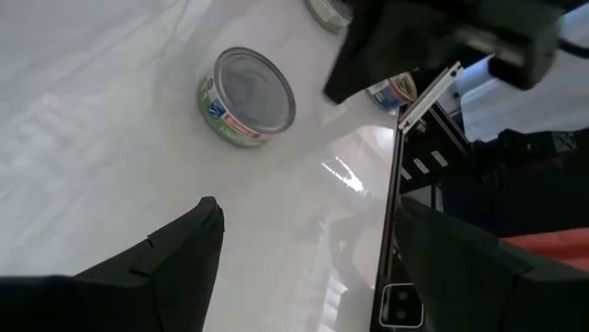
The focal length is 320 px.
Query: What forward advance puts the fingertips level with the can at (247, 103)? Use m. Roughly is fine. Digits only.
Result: 0.17
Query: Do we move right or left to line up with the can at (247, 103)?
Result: left
